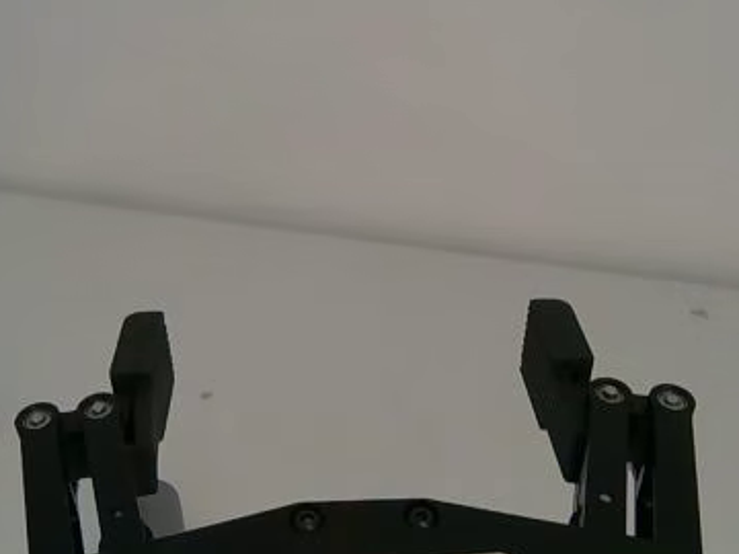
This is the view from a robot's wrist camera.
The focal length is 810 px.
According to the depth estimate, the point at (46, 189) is 49.7 cm from the camera.
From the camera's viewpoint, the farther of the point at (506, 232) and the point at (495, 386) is the point at (506, 232).
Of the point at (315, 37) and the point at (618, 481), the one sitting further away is the point at (315, 37).
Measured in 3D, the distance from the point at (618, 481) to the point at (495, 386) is 24.5 cm.
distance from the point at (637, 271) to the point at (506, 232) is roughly 7.8 cm
